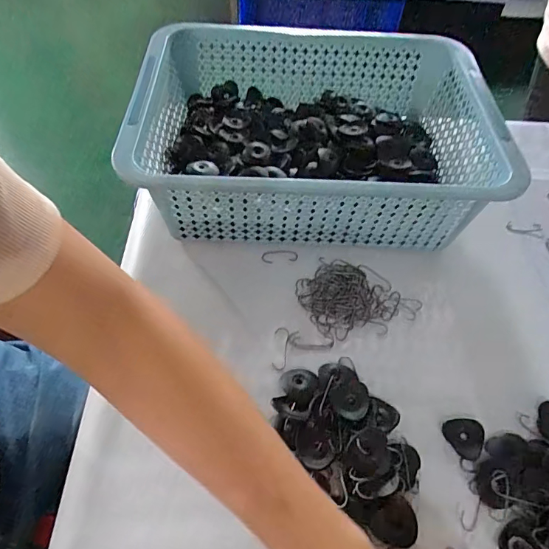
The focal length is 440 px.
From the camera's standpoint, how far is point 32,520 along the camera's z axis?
0.402m

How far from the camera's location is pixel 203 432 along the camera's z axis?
0.272 metres

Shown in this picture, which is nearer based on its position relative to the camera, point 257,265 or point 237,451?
point 237,451

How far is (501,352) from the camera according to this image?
441 millimetres

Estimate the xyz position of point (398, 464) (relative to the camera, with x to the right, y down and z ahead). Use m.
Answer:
(0.102, 0.156, 0.362)

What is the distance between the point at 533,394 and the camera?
41.3 centimetres

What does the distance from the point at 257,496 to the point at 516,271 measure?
1.297 feet

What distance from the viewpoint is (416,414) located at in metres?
0.396

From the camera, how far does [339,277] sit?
47.5cm

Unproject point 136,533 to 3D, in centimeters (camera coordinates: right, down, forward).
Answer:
(-10.6, 19.9, 33.8)

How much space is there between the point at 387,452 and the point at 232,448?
158mm

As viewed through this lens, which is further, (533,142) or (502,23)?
(502,23)

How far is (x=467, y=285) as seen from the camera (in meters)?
0.482

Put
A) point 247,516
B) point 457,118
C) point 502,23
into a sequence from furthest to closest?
point 502,23 > point 457,118 > point 247,516

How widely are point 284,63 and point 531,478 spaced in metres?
0.548

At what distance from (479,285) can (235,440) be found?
1.120 ft

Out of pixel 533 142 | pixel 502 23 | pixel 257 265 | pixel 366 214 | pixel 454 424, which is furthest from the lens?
pixel 502 23

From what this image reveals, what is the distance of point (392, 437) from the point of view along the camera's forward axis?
14.82 inches

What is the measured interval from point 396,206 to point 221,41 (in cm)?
33.7

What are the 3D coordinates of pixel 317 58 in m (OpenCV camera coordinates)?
(0.057, -0.287, 0.588)

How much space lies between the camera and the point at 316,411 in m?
0.386

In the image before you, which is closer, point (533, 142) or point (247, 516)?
point (247, 516)

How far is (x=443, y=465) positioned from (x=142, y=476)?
0.250m
